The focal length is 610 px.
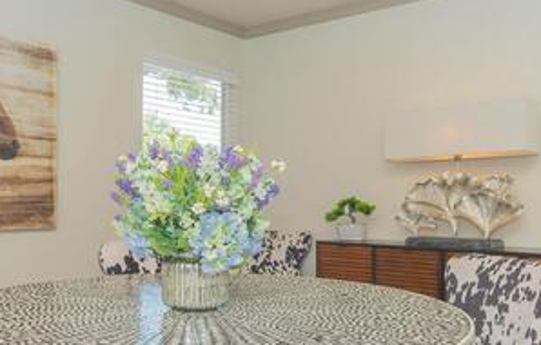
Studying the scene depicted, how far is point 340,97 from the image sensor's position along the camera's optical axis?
176 inches

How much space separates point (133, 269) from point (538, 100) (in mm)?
2465

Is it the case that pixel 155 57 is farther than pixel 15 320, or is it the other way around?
pixel 155 57

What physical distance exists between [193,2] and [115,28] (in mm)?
617

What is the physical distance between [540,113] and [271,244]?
1.71 m

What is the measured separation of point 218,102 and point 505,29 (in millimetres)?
2137

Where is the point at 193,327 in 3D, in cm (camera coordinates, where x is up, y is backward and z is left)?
(-40, -154, 20)

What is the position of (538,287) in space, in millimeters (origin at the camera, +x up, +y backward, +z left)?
(-365, -1936, -841)

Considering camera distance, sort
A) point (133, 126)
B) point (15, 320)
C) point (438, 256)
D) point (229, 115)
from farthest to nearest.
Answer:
point (229, 115)
point (133, 126)
point (438, 256)
point (15, 320)

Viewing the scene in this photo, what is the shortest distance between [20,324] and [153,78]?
298 cm

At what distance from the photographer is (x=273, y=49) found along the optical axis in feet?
16.0

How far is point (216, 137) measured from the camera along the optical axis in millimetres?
4834

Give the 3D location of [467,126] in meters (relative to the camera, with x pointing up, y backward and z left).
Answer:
(0.26, -3.64, -1.14)

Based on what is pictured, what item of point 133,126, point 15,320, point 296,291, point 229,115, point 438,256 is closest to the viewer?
point 15,320

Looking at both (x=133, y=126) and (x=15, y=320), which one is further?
(x=133, y=126)

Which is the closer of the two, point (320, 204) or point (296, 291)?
point (296, 291)

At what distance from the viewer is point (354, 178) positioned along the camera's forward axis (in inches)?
171

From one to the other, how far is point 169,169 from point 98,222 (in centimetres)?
230

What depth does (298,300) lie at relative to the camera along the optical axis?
198cm

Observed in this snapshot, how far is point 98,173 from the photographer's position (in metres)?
3.88

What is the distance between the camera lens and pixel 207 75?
472 cm

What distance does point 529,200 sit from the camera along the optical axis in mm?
3611

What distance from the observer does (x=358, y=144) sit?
172 inches
